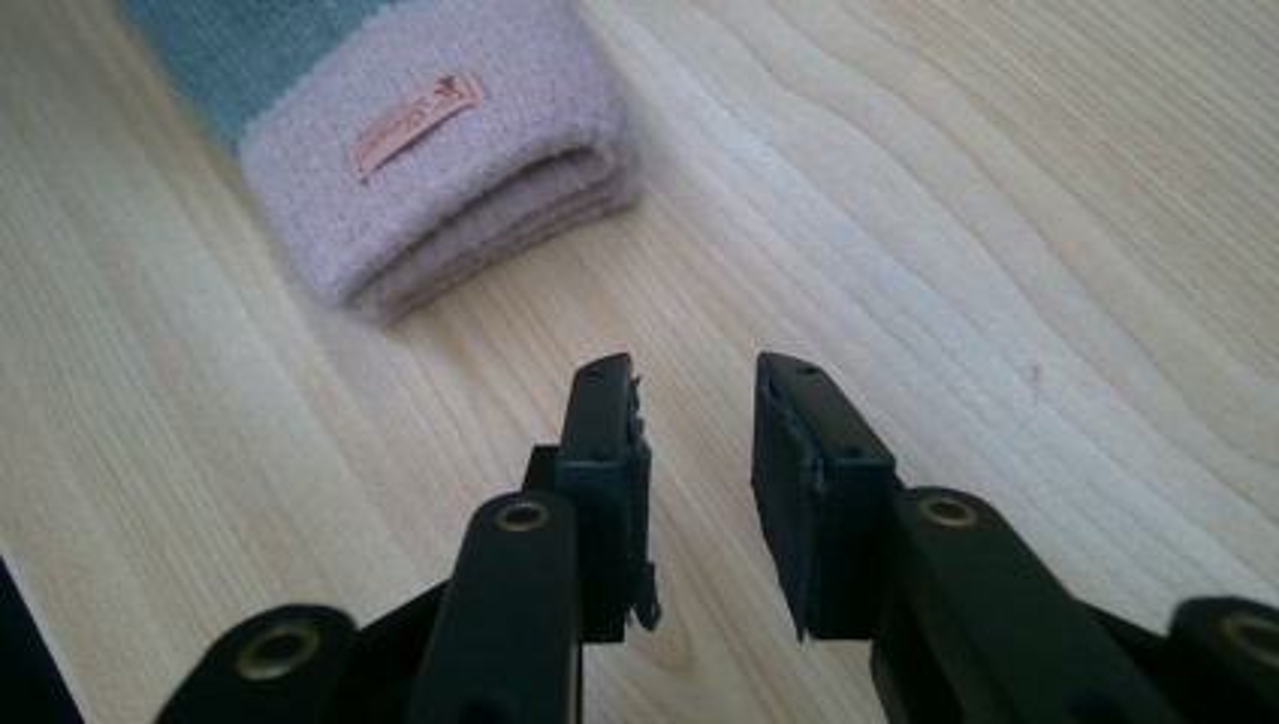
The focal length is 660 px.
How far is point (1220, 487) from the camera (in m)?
0.143
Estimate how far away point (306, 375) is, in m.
0.164
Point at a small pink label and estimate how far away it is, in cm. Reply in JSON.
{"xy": [453, 92], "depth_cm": 13.7}
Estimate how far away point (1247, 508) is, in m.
0.142
